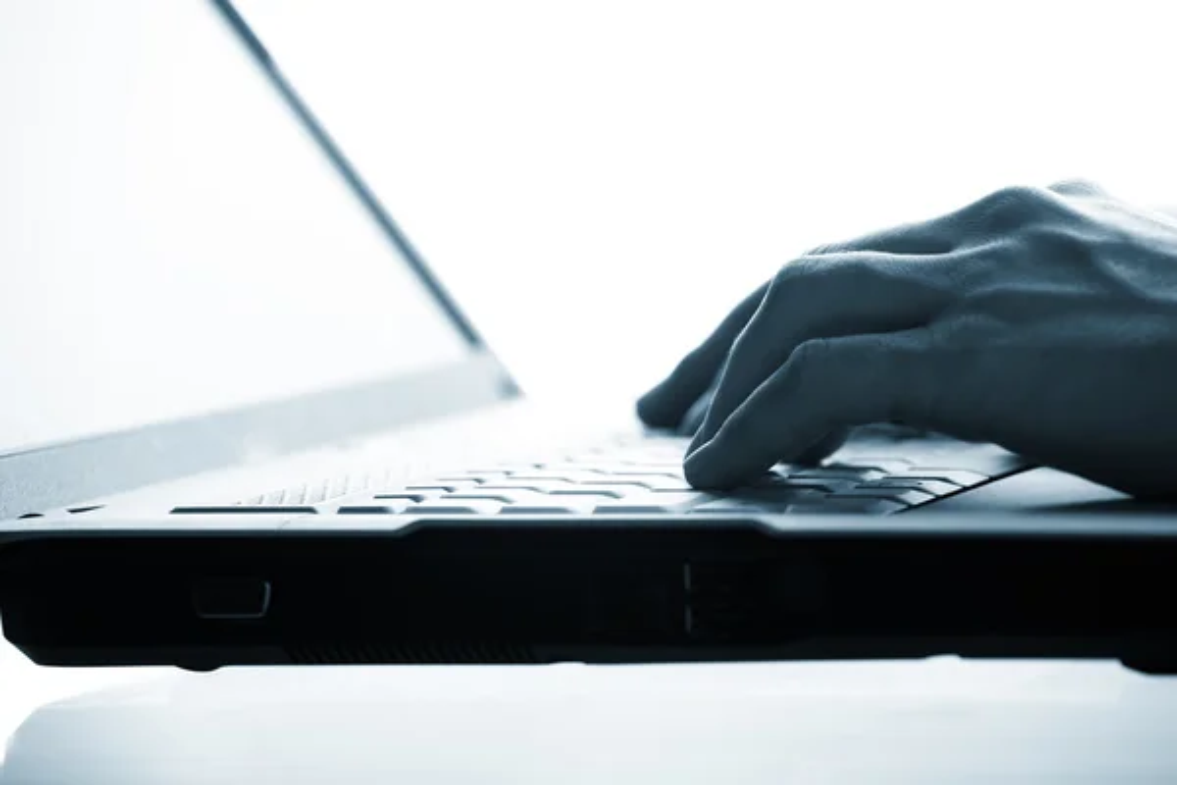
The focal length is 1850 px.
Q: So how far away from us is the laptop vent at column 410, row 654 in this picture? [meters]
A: 0.406 m
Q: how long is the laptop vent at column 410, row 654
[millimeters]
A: 55 mm
